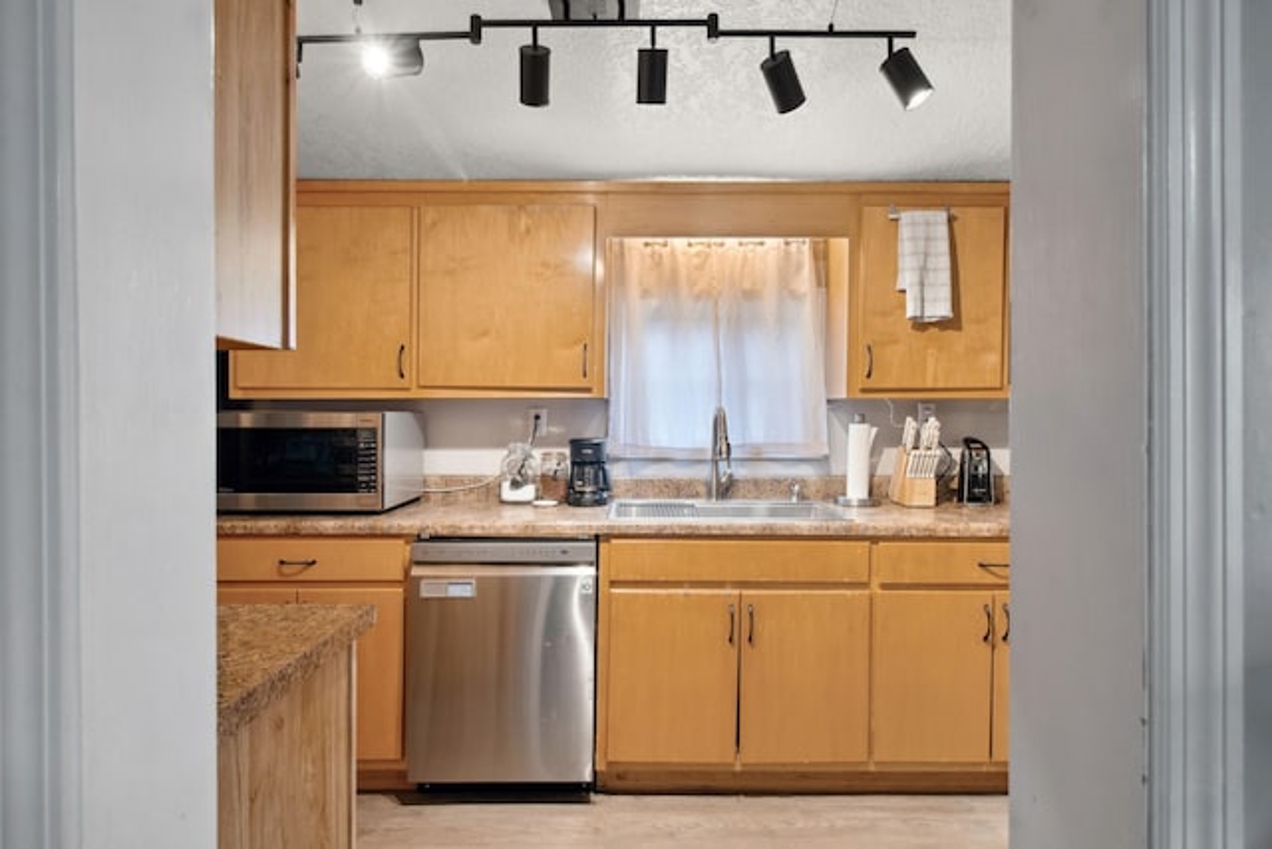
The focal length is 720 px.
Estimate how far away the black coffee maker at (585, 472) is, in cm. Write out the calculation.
Edges: (588, 438), (588, 507)
Real size ~ 26.8 cm
Apparent size = 507 - 438 = 69 px
Depth = focal length * real size / apparent size = 720 * 26.8 / 69 = 279.7 cm
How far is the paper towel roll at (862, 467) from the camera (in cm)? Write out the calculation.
Edges: (863, 420), (853, 504)
Real size ~ 33.0 cm
Apparent size = sqrt((863 - 853)**2 + (504 - 420)**2) = 85 px
Depth = focal length * real size / apparent size = 720 * 33.0 / 85 = 279.5 cm
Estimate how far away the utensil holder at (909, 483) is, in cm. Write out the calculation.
Edges: (915, 448), (915, 508)
Real size ~ 22.8 cm
Apparent size = 508 - 448 = 60 px
Depth = focal length * real size / apparent size = 720 * 22.8 / 60 = 273.6 cm
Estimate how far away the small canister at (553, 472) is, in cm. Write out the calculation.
Edges: (555, 449), (551, 500)
Real size ~ 20.8 cm
Apparent size = sqrt((555 - 551)**2 + (500 - 449)**2) = 51 px
Depth = focal length * real size / apparent size = 720 * 20.8 / 51 = 293.6 cm
